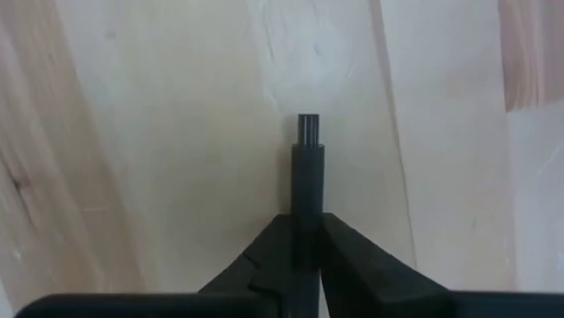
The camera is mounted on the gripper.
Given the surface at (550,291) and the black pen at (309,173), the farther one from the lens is the surface at (550,291).
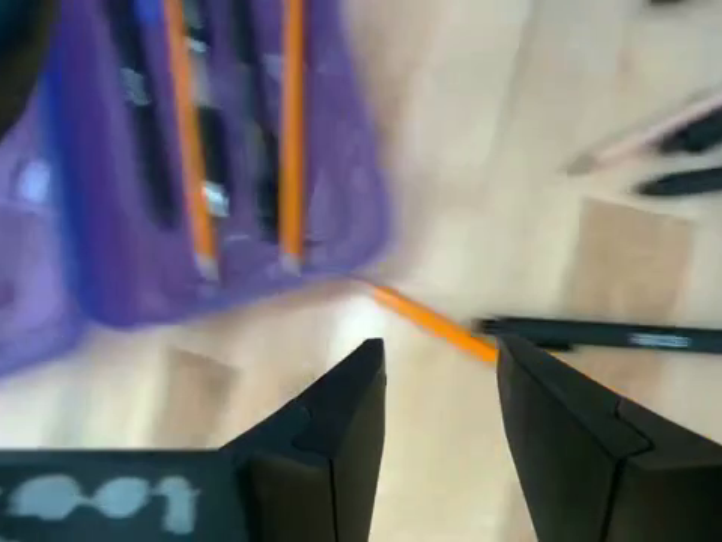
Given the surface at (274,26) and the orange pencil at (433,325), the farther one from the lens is the surface at (274,26).
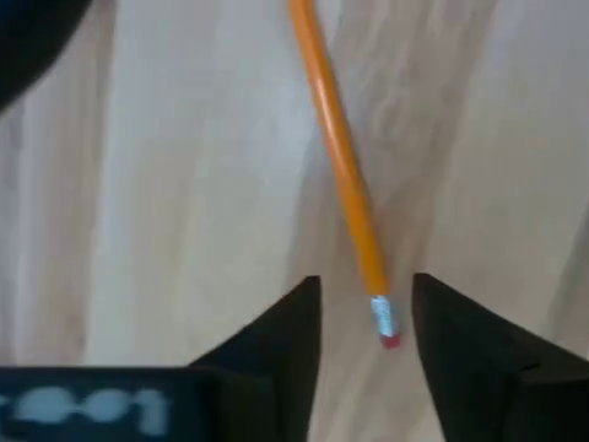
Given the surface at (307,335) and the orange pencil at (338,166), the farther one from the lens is the orange pencil at (338,166).
